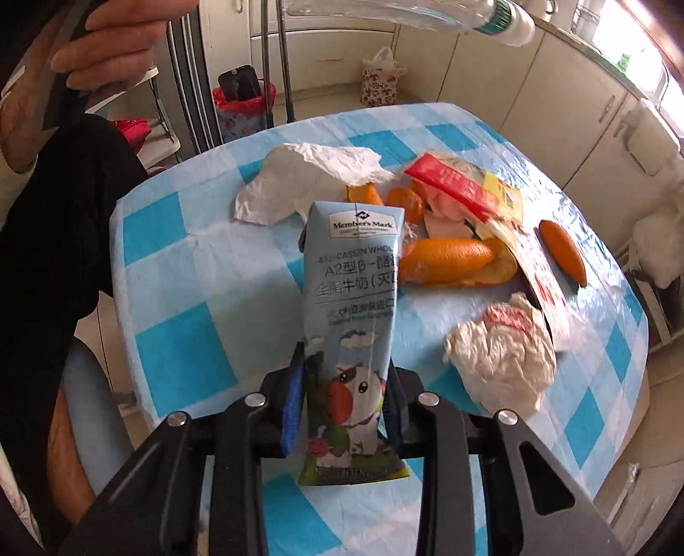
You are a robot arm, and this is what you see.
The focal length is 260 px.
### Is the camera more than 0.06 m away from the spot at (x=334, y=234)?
Yes

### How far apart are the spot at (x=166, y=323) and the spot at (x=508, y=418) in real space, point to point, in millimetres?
Approx. 178 mm

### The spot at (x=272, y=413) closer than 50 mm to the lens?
No

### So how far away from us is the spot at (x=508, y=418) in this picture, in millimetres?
Approx. 62 mm

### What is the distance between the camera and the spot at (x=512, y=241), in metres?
Approx. 0.165 m

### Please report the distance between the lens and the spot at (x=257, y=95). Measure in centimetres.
Approx. 62.0 cm

